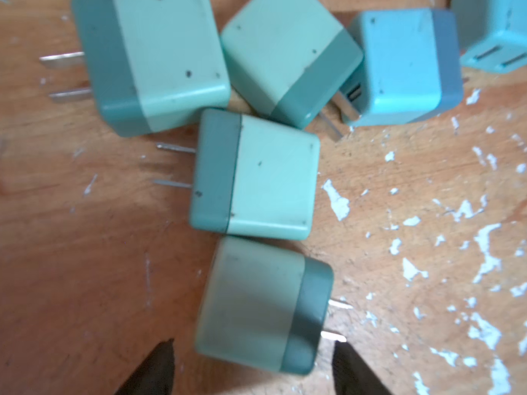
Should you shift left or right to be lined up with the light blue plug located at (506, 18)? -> right
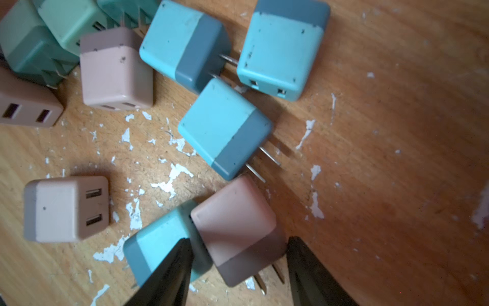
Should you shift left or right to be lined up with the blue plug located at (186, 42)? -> left
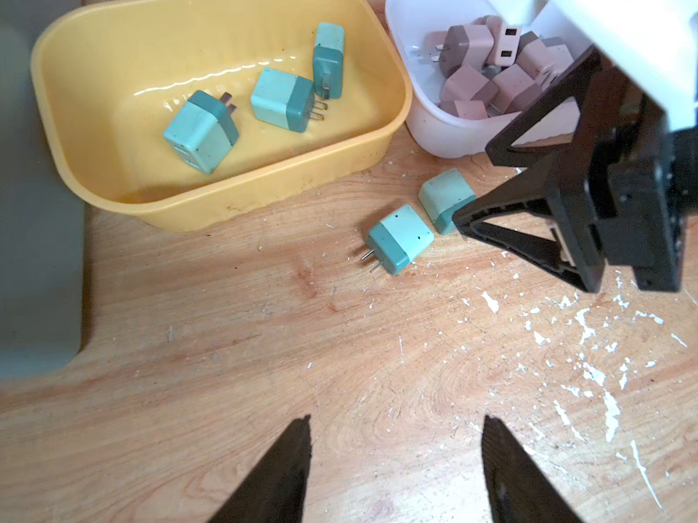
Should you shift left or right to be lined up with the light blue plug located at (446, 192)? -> right
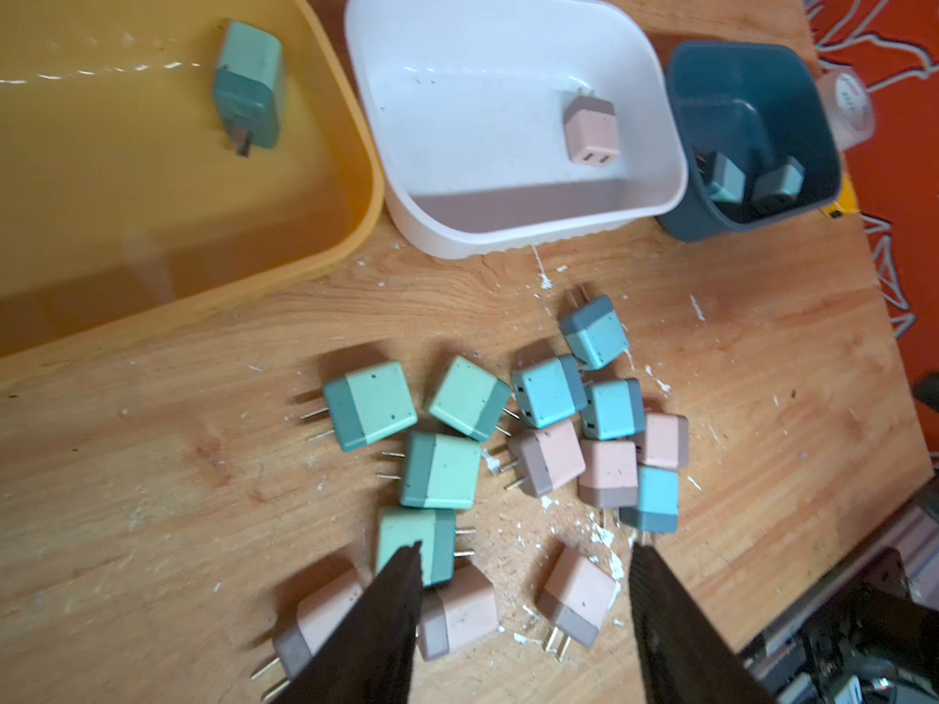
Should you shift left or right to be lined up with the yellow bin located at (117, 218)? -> left
